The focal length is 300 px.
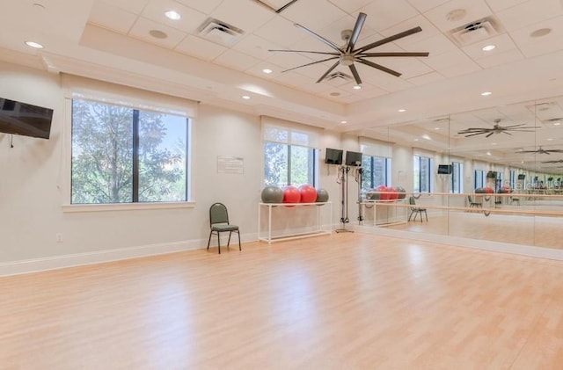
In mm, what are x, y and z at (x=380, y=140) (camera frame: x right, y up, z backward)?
(2733, 1239, -8273)

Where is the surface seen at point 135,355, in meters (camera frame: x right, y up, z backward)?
(-1.11, -1.29, -2.27)

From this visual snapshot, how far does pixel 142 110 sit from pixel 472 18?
17.2ft

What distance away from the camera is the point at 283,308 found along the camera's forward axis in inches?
124

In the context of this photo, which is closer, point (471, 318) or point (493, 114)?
point (471, 318)

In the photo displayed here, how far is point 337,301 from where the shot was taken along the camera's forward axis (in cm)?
339

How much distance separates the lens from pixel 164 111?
566 centimetres

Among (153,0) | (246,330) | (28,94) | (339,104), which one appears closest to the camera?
(246,330)

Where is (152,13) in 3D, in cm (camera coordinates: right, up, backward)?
(-162, 215, -376)

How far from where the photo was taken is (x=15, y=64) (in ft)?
14.1

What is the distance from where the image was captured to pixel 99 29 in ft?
13.4

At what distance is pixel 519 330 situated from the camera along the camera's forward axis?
2.69m

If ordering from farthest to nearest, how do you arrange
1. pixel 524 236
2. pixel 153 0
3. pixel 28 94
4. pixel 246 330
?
pixel 524 236 → pixel 28 94 → pixel 153 0 → pixel 246 330

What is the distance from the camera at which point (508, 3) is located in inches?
136

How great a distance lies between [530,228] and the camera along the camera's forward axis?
18.7 feet

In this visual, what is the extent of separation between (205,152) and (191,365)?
4.60 m

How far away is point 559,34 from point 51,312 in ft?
23.1

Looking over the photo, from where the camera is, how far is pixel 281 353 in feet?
7.55

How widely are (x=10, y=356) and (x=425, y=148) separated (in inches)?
310

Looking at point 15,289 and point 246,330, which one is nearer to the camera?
point 246,330

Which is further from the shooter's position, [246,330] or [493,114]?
[493,114]

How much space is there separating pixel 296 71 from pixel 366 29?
168 centimetres

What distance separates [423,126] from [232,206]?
4952 millimetres
